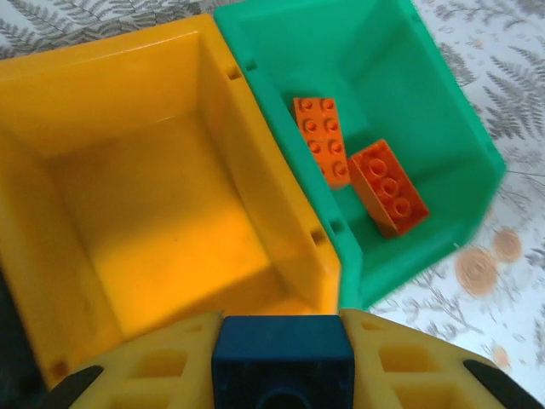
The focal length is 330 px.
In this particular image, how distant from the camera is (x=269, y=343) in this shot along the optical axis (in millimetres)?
69

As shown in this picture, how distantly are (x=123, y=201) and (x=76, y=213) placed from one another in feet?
0.09

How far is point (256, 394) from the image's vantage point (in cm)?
6.7

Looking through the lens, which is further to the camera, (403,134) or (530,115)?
(530,115)

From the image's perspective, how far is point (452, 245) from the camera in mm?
223

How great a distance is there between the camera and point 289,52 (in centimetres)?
21.7

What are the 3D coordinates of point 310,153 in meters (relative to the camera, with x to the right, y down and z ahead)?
(0.017, -0.025, 0.160)

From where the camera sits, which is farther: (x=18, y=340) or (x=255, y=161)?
(x=255, y=161)

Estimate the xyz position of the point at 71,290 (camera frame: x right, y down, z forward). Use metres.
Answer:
(-0.089, 0.038, 0.144)

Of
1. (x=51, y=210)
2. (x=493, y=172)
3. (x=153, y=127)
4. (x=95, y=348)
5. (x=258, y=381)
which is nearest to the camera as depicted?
(x=258, y=381)

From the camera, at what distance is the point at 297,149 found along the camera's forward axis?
159 millimetres

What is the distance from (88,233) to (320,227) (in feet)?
0.46

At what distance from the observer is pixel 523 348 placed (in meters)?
0.26

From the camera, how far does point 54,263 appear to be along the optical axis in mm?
140

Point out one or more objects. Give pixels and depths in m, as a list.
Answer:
- green bin (443, 111): 0.201 m
- orange-yellow bin (153, 213): 0.209 m
- blue brick (283, 345): 0.069 m

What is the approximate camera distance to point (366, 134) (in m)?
0.26

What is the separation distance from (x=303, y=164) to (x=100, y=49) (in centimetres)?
10.4

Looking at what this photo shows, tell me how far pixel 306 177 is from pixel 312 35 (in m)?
0.11
